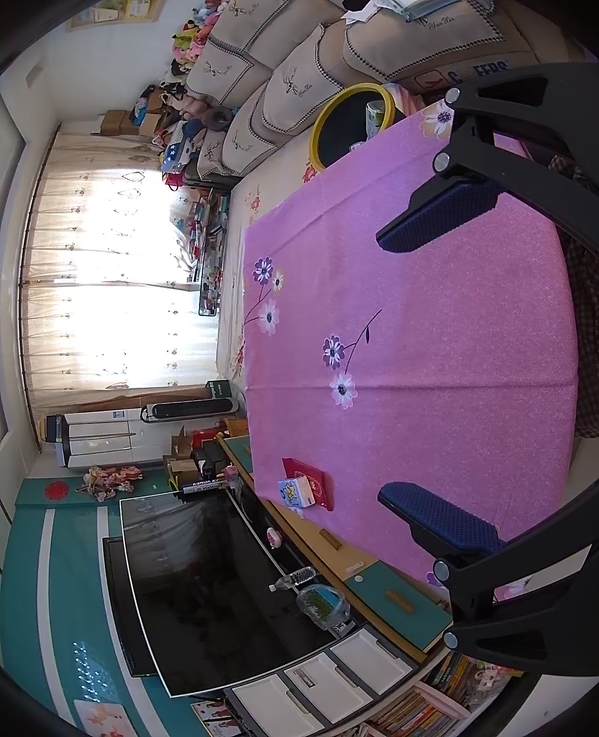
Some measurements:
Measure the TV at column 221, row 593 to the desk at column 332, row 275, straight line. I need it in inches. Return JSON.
{"value_in": 59.9}
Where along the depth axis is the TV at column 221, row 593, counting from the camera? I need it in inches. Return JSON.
{"value_in": 42.4}
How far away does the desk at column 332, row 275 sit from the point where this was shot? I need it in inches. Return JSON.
{"value_in": 15.2}
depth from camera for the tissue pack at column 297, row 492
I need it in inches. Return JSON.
{"value_in": 17.3}
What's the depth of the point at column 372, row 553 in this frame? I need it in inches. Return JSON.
{"value_in": 13.2}
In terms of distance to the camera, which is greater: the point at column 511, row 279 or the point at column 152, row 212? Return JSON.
{"value": "point at column 152, row 212"}
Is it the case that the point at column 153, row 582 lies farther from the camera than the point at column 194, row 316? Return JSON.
{"value": false}
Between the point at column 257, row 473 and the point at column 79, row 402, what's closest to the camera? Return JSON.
{"value": "point at column 257, row 473"}
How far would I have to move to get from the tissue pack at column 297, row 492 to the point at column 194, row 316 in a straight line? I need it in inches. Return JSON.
{"value_in": 103.7}
